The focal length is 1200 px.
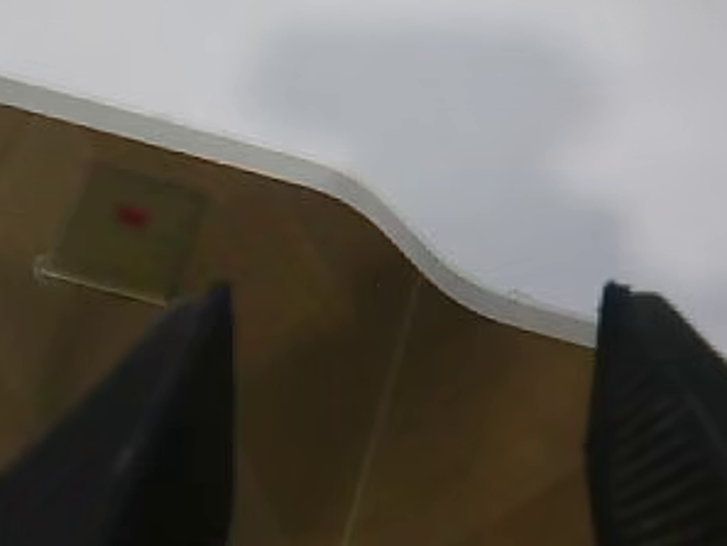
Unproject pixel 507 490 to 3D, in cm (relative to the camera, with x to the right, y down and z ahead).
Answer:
(13.3, 19.8, 112.9)

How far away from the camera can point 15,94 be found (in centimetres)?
35.4

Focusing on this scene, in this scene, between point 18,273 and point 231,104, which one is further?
point 18,273

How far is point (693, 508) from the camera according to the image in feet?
0.30

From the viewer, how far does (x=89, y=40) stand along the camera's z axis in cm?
35.4

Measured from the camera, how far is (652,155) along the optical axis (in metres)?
0.35

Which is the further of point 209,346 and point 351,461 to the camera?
point 351,461

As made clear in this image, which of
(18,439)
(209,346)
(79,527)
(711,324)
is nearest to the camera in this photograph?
(79,527)

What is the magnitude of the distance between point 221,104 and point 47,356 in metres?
0.85

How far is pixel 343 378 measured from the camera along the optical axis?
1.16 meters

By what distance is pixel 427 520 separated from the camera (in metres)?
1.11

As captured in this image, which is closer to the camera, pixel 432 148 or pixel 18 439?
pixel 432 148

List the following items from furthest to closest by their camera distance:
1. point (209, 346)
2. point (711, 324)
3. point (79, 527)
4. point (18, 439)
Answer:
point (18, 439) > point (711, 324) > point (209, 346) > point (79, 527)

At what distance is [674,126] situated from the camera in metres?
0.35

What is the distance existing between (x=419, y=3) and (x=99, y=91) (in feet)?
0.33

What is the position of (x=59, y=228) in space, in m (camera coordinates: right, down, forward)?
(-0.298, -0.045, 1.205)

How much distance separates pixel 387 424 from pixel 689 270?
0.83 m

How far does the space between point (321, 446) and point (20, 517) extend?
1062 mm

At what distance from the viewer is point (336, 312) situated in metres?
1.19

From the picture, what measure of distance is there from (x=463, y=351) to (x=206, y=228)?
28.3 centimetres

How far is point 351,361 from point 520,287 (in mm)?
844

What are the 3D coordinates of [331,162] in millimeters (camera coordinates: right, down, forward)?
(-9, -31, 341)

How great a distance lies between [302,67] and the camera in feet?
1.16
